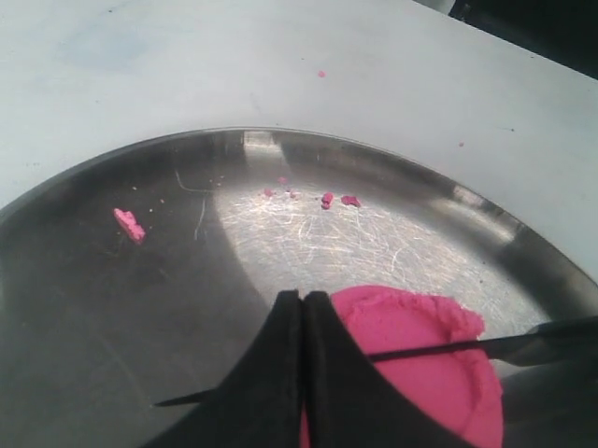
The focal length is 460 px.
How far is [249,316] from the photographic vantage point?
0.163 meters

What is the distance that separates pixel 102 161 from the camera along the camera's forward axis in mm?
176

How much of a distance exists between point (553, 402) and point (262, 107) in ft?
0.638

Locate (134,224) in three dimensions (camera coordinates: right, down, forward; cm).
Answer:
(-6.1, 0.8, 17.1)

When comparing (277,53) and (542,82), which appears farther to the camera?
(542,82)

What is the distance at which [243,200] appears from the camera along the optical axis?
202 millimetres

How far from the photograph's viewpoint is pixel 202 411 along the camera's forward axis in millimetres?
68

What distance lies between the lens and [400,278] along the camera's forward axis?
0.201 m

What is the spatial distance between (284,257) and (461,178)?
0.139 metres

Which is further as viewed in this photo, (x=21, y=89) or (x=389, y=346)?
(x=21, y=89)

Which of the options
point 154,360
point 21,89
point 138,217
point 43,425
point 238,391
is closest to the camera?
point 238,391

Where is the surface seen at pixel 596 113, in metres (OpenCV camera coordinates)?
(0.278, -0.083, 0.432)

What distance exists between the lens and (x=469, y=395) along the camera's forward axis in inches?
5.22

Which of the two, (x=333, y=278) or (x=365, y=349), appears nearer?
(x=365, y=349)

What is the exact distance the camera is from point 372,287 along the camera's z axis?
154mm

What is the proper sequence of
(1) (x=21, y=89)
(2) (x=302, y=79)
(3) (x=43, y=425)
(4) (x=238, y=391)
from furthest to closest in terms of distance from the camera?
(2) (x=302, y=79) → (1) (x=21, y=89) → (3) (x=43, y=425) → (4) (x=238, y=391)

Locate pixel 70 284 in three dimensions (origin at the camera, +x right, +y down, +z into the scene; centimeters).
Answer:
(-7.2, 2.6, 14.8)

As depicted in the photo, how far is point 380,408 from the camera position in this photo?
6.8cm

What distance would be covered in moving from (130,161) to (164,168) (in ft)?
0.046

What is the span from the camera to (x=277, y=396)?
0.072m

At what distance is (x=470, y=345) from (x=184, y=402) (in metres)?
0.088

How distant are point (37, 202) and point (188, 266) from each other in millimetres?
54

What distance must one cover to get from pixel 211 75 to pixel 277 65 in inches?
2.06
